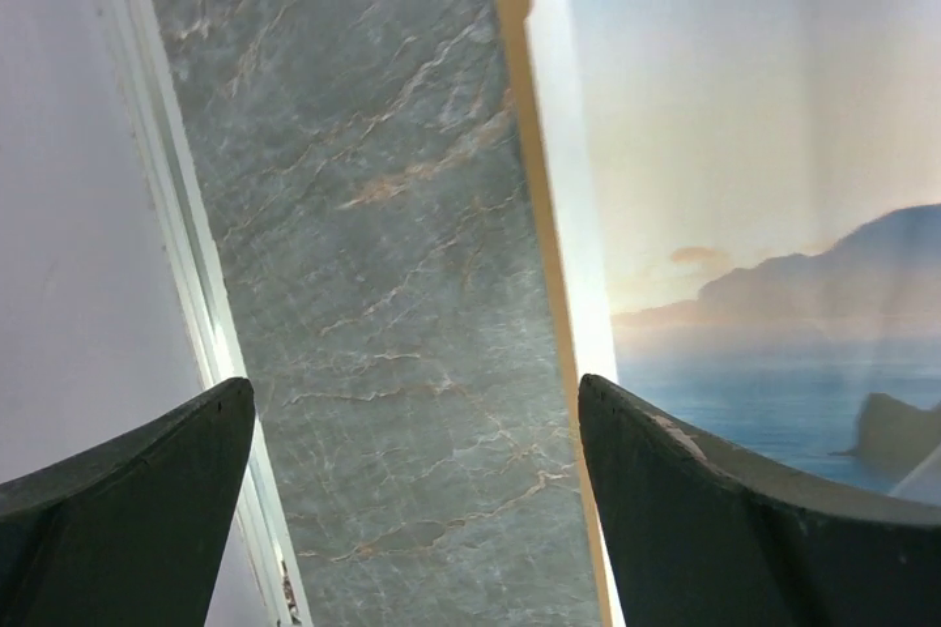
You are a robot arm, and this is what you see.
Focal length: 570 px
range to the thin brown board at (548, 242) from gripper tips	12.4 centimeters.
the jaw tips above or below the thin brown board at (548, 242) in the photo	Below.
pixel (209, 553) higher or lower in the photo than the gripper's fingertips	Lower.
